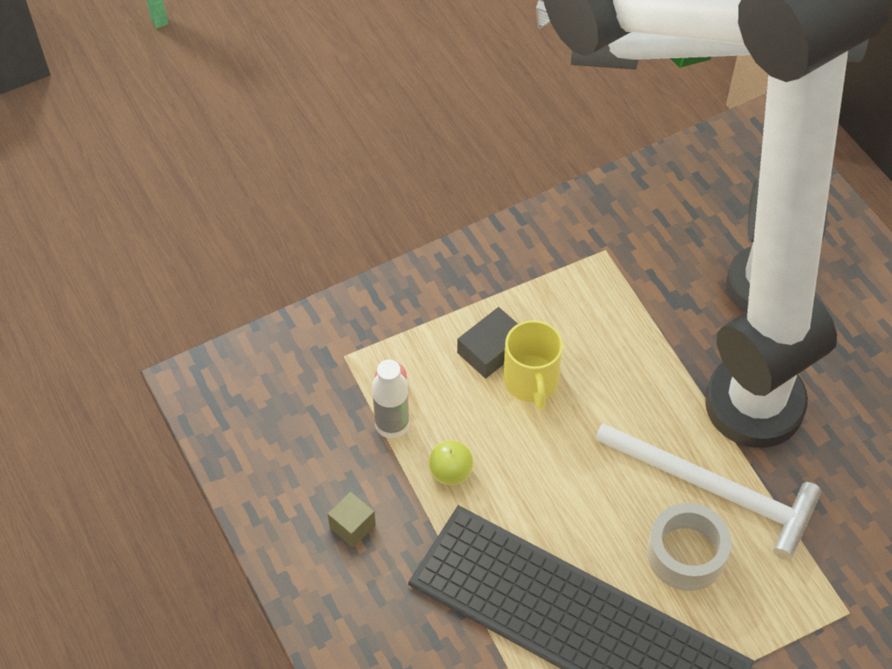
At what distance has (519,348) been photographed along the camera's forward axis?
6.950ft

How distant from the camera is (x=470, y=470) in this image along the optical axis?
200.8 cm

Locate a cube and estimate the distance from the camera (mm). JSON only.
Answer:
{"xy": [351, 519], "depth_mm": 1960}

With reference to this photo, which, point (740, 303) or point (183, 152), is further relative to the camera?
point (183, 152)

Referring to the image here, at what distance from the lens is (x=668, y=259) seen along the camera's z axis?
2.241m

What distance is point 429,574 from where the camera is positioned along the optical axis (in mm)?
1943

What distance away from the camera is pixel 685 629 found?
1.903 m

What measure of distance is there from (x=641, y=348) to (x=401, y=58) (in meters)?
1.501

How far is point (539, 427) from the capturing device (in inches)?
81.95

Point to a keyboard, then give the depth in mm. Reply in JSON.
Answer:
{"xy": [556, 604], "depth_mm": 1919}

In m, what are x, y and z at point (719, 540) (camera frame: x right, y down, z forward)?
(0.357, 0.269, 1.943)

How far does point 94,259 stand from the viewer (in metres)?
3.136

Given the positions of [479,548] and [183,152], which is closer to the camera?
[479,548]

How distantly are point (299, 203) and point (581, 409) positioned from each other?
1288mm

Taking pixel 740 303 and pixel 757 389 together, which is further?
pixel 740 303

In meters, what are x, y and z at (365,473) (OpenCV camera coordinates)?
(-0.111, 0.192, 2.046)

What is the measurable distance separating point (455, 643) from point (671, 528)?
32.9 cm

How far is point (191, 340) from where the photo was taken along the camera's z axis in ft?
9.921

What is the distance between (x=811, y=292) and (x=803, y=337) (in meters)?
0.081
